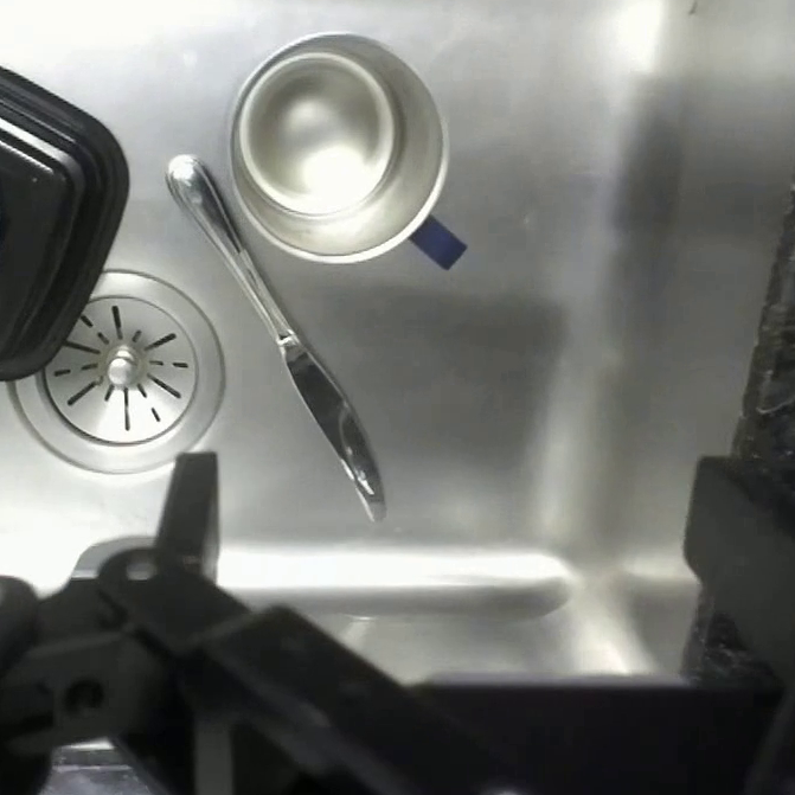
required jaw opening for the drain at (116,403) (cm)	11.2
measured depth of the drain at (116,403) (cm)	46.9
